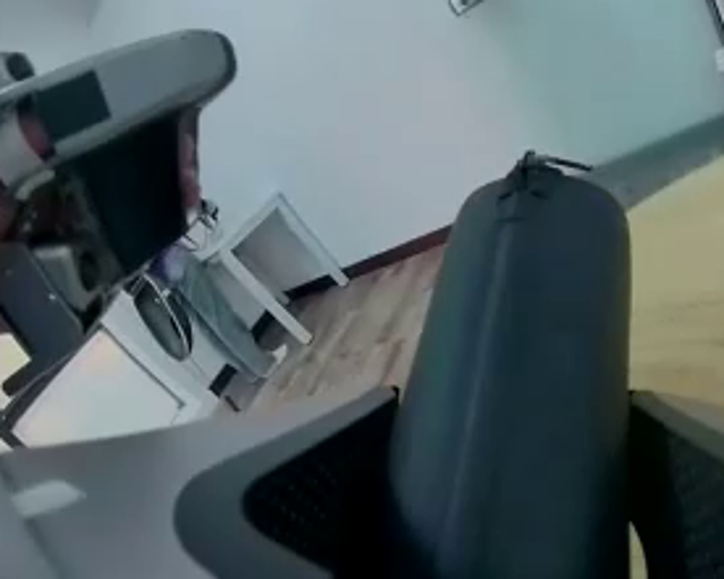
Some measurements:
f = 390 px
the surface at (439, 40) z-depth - 1.41 m
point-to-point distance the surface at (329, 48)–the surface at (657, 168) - 1.61 m
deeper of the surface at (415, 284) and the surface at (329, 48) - The surface at (415, 284)
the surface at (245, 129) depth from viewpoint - 2.31 m
